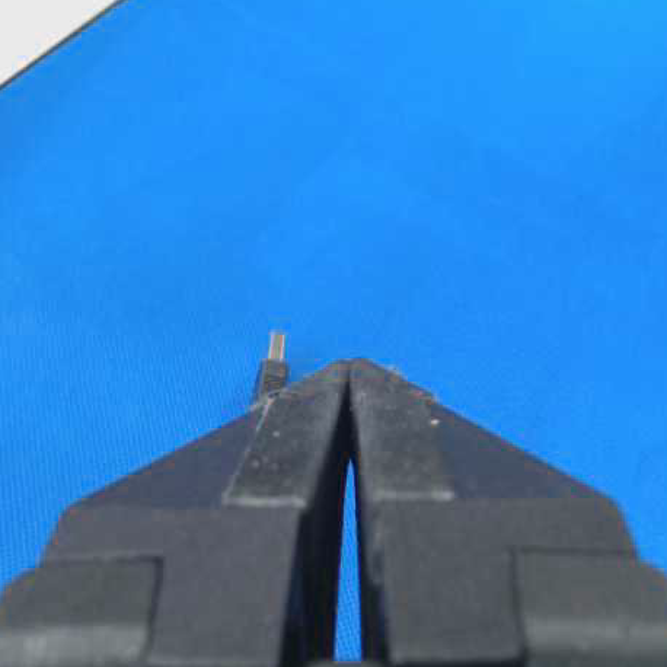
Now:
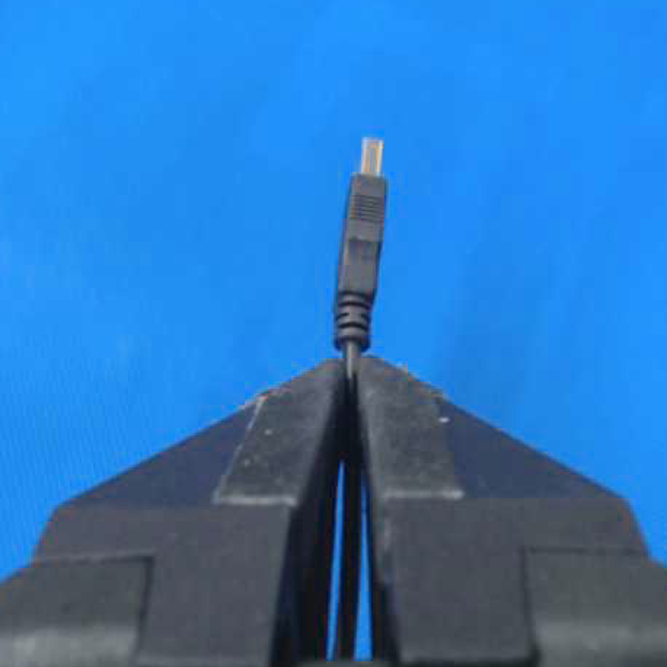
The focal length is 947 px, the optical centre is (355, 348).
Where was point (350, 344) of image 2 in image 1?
moved
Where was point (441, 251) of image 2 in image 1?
[412, 368]
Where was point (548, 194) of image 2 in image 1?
[504, 333]
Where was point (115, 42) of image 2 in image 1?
[151, 168]
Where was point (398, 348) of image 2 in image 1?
hidden
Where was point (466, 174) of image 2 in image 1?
[438, 308]
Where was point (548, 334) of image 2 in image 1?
hidden
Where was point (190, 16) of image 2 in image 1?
[215, 155]
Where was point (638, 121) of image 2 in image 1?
[583, 284]
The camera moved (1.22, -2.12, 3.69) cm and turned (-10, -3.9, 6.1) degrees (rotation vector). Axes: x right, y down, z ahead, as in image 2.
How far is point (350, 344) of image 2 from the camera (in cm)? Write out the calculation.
Same point in image 1: it moved, so can't triangulate
Estimated depth ≈ 14.2 cm
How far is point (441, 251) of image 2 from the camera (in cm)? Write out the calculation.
Same point in image 1: (412, 368)
Lens distortion: small
With the camera's turn undone = (412, 368) rotated by (10, 3.9, -6.1) degrees = (471, 192)
Disparity in y = 192 - 251 = -59 px
Pixels from centre = 192 - 348 = -156 px
Depth = (focal length · move down - pixels from centre · move ahead) / disparity = (947 · (-2.12) - (-156) · 3.69) / (-59) = (-2007.64 - (-575.64)) / (-59) = -1432 / (-59) = 24.3 cm
